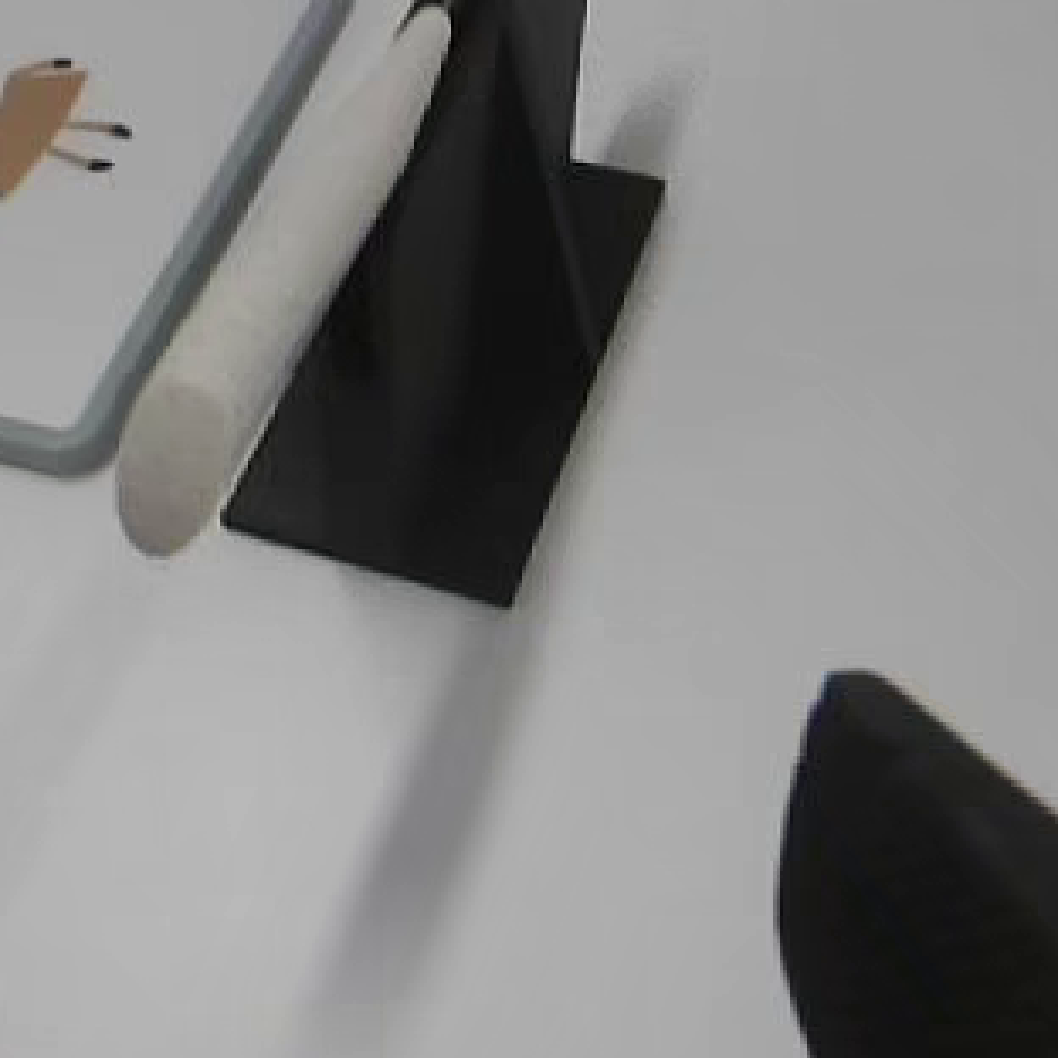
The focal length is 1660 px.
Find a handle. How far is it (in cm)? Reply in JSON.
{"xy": [225, 367], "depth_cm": 27.1}
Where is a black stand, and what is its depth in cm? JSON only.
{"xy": [422, 435], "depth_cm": 39.7}
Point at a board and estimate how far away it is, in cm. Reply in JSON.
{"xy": [52, 93], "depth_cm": 51.4}
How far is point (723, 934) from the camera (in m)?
0.362
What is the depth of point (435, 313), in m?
0.373
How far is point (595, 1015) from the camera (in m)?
0.353
